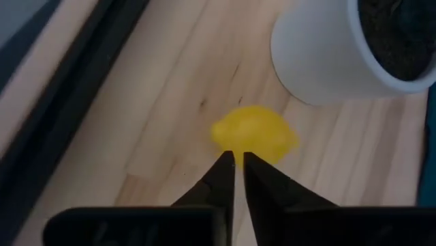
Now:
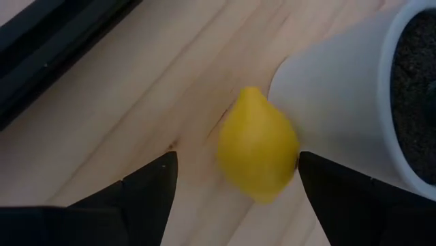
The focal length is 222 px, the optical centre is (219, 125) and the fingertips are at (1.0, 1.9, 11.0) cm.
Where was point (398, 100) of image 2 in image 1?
[369, 28]
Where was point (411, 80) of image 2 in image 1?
[376, 10]
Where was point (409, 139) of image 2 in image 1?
[384, 54]
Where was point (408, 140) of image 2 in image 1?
[384, 55]
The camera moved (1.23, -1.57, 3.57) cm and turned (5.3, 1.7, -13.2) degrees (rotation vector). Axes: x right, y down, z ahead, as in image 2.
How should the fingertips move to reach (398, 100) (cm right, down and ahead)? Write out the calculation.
Same point in image 1: (369, 28)
Lens distortion: small
With the camera's turn undone = (369, 28) rotated by (-5.3, -1.7, 13.2) degrees = (371, 87)
Shift in x = 371 - 398 = -27 px
Pixels from centre = 371 - 219 = 152 px
Depth = (focal length × move right - pixels from centre × move ahead) / shift = (222 × 1.23 - 152 × 3.57) / (-27) = (273.06 - 542.64) / (-27) = -269.58 / (-27) = 10.0 cm
Right of the camera = (x - centre x) × depth / focal length = (398 - 219) × 10.0 / 222 = 8.1 cm
Down from the camera = (y - centre y) × depth / focal length = (100 - 125) × 10.0 / 222 = -1.1 cm
Offset = (right, down, depth) - fingertips = (8.1, -1.1, 10.0) - (1.0, 1.9, 11.0) = (7.1, -3.0, -1.0) cm
Would closing now pinch that exact spot? no
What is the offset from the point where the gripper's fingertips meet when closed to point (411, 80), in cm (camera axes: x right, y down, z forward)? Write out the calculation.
Same point in image 1: (376, 10)
Lens distortion: small
With the camera's turn undone = (376, 10) rotated by (-5.3, -1.7, 13.2) degrees = (380, 72)
Shift in x = 380 - 411 = -31 px
Pixels from centre = 380 - 219 = 161 px
Depth = (focal length × move right - pixels from centre × move ahead) / shift = (222 × 1.23 - 161 × 3.57) / (-31) = (273.06 - 574.77) / (-31) = -301.71 / (-31) = 9.7 cm
Right of the camera ≈ 8.6 cm
Down from the camera ≈ -2.0 cm
Offset = (right, down, depth) - fingertips = (8.6, -2.0, 9.7) - (1.0, 1.9, 11.0) = (7.6, -3.9, -1.3) cm
Would closing now pinch that exact spot? no
